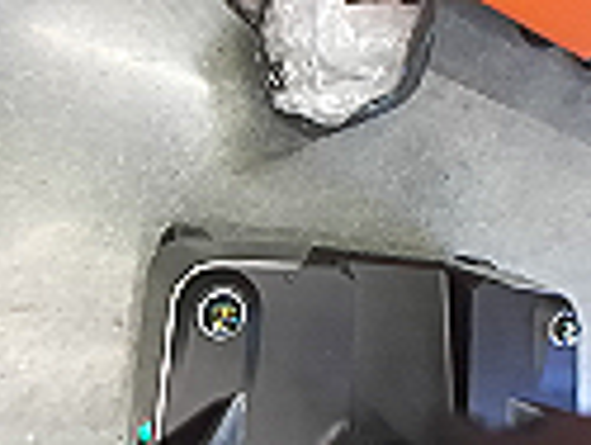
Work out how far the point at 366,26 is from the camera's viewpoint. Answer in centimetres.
Approximately 56.8 centimetres
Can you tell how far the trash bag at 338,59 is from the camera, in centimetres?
Approximately 60.7 centimetres
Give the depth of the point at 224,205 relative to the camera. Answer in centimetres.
Approximately 76.5 centimetres
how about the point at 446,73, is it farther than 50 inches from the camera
No
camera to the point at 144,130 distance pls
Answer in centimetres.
Approximately 72.0 centimetres
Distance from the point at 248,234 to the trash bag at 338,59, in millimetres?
Approximately 340 millimetres
